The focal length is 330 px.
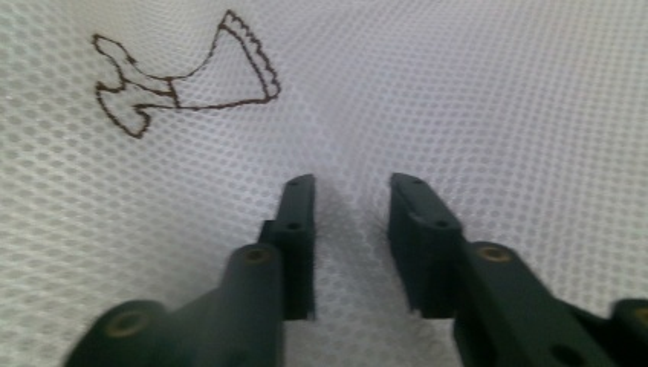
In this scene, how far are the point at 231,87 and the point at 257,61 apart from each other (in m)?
0.02

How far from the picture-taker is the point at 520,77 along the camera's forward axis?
14.9cm

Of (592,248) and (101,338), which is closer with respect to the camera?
(101,338)

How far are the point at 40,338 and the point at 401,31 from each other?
182 mm

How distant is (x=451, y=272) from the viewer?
0.241 feet

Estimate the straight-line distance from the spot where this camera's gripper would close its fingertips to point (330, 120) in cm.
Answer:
4.2

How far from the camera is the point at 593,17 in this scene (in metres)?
0.16

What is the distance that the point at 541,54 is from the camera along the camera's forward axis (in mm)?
157

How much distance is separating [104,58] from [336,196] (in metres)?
0.10

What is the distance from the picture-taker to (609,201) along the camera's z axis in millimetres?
116

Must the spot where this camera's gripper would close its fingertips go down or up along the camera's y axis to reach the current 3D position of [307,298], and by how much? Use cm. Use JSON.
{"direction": "down", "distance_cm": 2.1}

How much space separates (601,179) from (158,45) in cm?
19.7

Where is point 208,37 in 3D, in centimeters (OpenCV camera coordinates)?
(-5.8, -7.3, 16.6)

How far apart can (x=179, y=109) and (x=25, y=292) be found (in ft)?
0.28

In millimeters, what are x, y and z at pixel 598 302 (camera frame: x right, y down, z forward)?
(82, 35, 98)

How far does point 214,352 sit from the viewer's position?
0.05 m

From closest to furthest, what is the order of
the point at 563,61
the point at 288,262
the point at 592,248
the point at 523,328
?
the point at 523,328 → the point at 288,262 → the point at 592,248 → the point at 563,61

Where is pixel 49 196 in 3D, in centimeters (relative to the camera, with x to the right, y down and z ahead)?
(-8.0, 0.4, 9.7)

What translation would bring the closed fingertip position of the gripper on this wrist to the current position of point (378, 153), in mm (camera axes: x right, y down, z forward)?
(13, -18, 20)

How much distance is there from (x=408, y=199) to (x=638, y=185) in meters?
0.10

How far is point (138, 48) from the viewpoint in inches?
5.96

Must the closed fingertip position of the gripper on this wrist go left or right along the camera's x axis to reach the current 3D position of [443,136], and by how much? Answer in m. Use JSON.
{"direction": "right", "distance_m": 0.040}

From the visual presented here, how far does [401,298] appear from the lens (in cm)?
9.5

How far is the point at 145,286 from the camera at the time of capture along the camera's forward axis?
0.307 ft

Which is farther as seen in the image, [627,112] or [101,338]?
[627,112]

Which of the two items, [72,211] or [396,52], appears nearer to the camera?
[72,211]

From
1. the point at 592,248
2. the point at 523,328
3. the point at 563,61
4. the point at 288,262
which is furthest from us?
the point at 563,61
